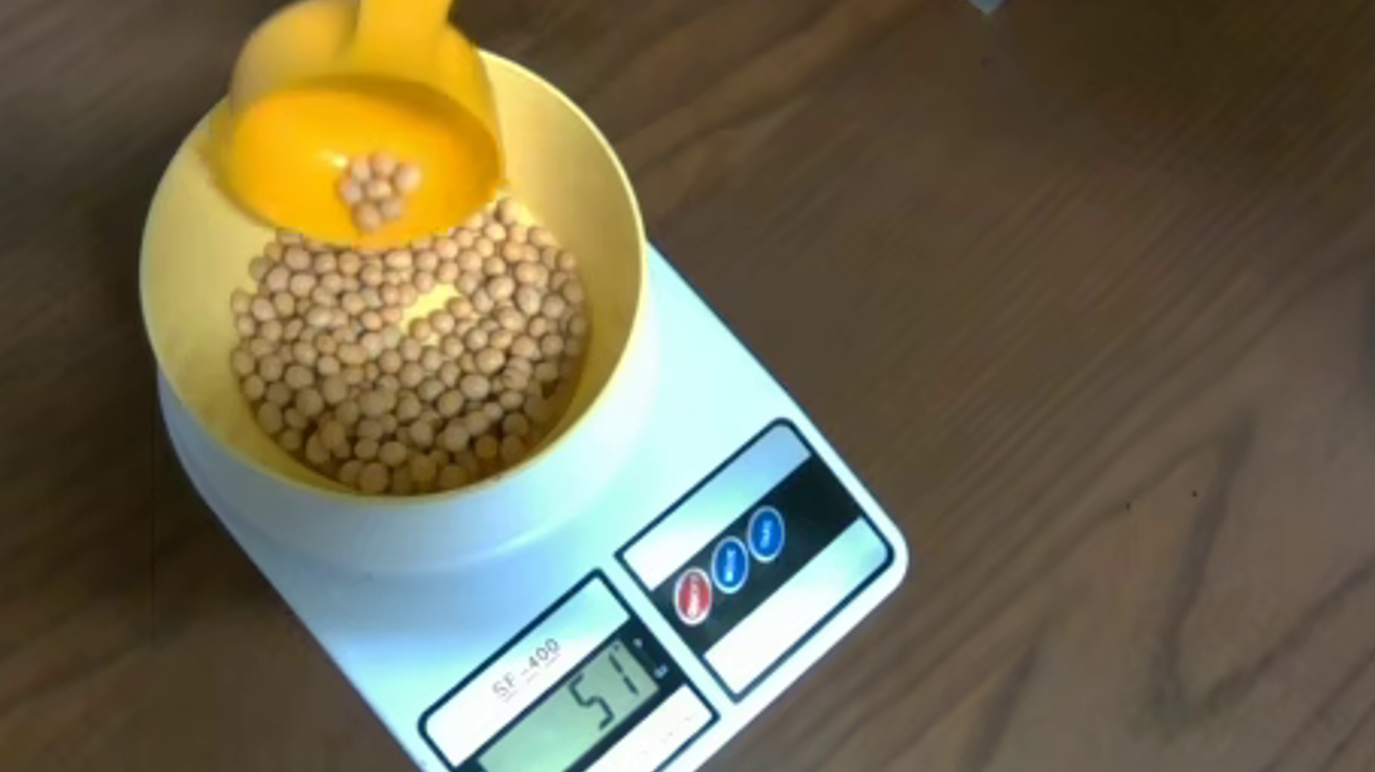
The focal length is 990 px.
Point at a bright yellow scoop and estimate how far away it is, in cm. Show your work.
Pixel: (358, 74)
Edges: (210, 148), (490, 93)
Span in the image = sqrt((490 - 210)^2 + (148 - 93)^2) = 285 px
Actual span: about 6.9 cm
Depth = focal length * actual span / span in the image = 990 * 6.9 / 285 = 24.0 cm
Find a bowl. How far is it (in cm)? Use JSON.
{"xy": [358, 531], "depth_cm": 23.4}
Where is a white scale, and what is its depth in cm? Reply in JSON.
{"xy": [561, 667], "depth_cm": 27.8}
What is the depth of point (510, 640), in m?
0.28
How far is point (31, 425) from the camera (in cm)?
30.4
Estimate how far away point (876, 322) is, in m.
0.33
